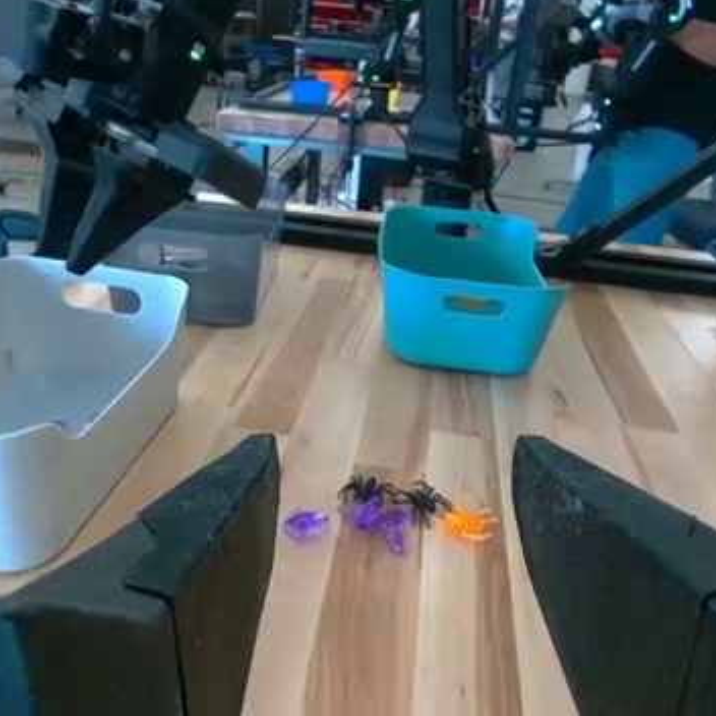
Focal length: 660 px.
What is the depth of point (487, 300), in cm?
48.9
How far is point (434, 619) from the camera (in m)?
0.300
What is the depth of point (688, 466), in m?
0.425
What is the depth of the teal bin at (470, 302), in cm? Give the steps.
Real size ≈ 13.0 cm
Opposite edges: (383, 281), (563, 302)
Size in the image = √((563 - 383)² + (302 - 281)²) = 181 px
Depth = focal length × real size / size in the image = 660 × 13.0 / 181 = 47.4 cm
